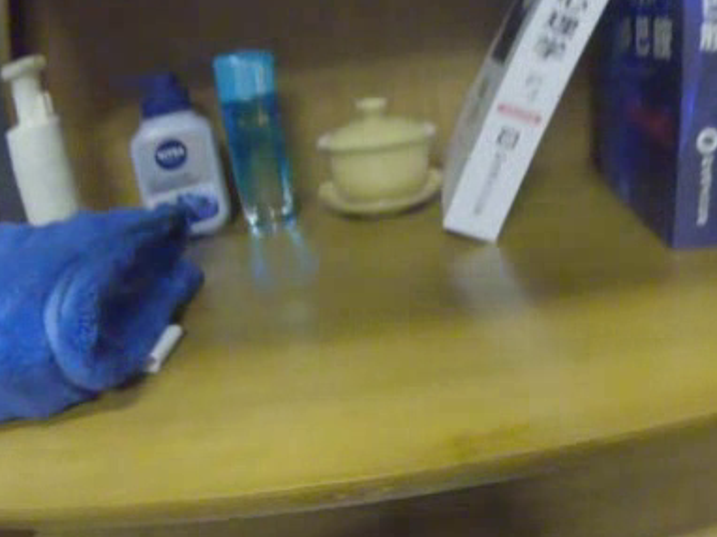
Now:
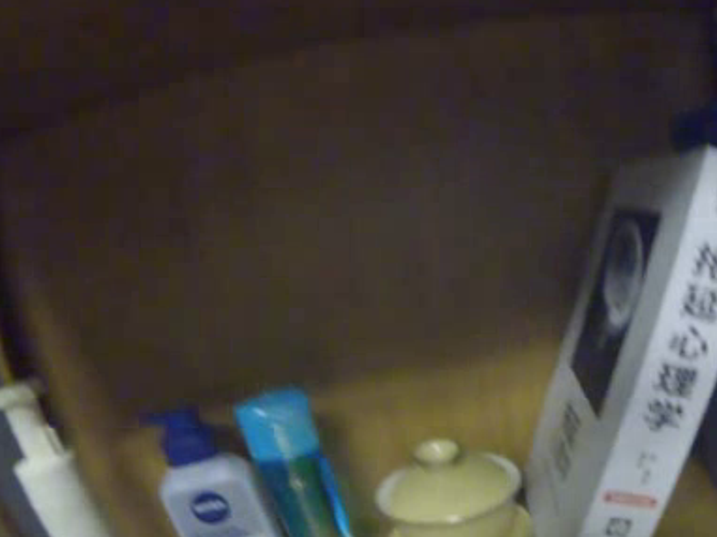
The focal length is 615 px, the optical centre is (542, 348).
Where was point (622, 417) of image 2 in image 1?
[516, 49]
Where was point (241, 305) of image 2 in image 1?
[226, 11]
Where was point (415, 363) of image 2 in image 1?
[361, 61]
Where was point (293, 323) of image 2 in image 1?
[267, 26]
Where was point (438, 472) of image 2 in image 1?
[368, 119]
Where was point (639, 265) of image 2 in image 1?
out of view
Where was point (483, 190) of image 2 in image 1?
out of view
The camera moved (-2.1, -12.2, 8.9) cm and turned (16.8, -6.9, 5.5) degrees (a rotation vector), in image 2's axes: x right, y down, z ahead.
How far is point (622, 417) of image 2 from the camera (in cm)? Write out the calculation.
Same point in image 1: (516, 49)
Lens distortion: too large to triangulate
Estimated depth ≈ 25.0 cm
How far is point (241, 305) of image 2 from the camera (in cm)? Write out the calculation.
Same point in image 1: (226, 11)
Lens distortion: too large to triangulate
Estimated depth ≈ 36.0 cm
